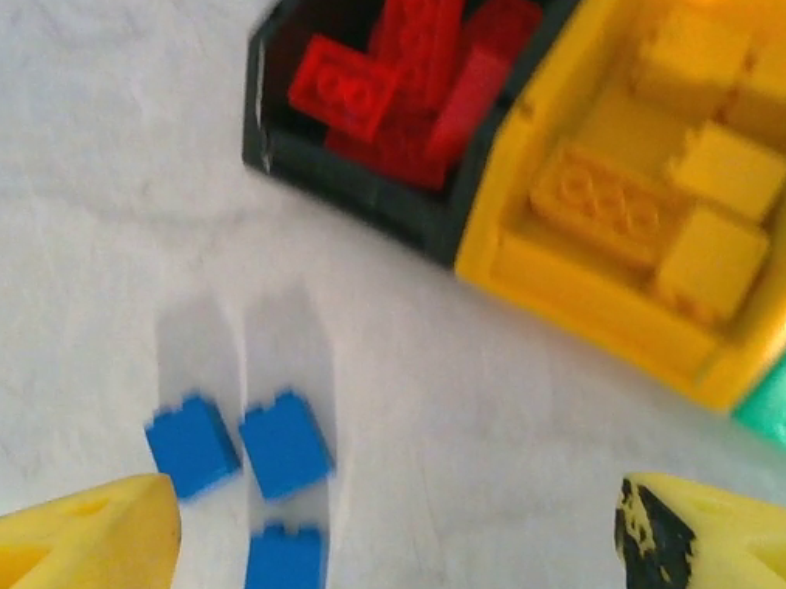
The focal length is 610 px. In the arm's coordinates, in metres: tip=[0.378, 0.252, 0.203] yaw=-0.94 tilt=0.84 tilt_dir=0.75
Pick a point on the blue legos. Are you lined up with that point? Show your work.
Blue legos: pixel (286, 445)
Going straight down, the gripper lands at: (453, 510)
Error right in the image ≈ -0.072 m
Error up in the image ≈ 0.027 m
Image right, in the arm's axes = (cos(yaw), sin(yaw)) = (cos(-0.94), sin(-0.94)) = (0.590, -0.808)
Image up, in the arm's axes = (-sin(yaw), cos(yaw)) = (0.808, 0.590)
Move = error right · image right + error up · image up = -0.072 · (0.590, -0.808) + 0.027 · (0.808, 0.590) = (-0.021, 0.074) m
Target = tip + move = (0.378, 0.252) + (-0.021, 0.074) = (0.357, 0.326) m
Length of the move = √((-0.021)² + 0.074²) = 0.077 m
Lined up (within 0.02 m)? 0.077 ≥ 0.02, so no
